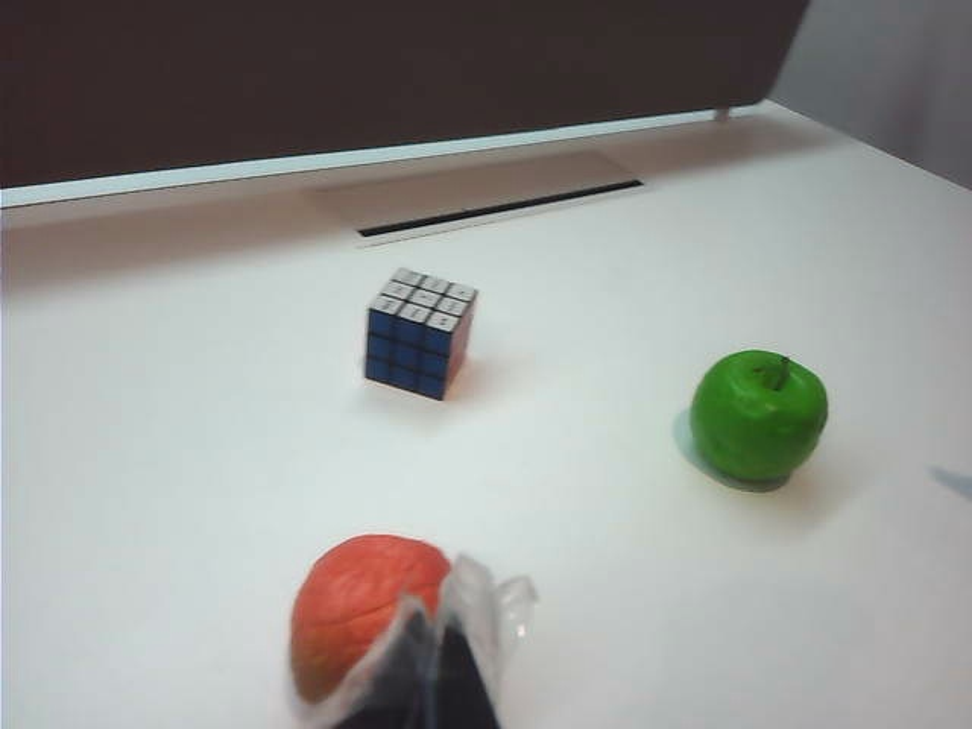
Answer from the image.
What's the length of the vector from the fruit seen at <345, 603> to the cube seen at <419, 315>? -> approx. 21 centimeters
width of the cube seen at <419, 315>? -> approx. 7 centimeters
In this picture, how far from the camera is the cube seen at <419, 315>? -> approx. 43 centimeters
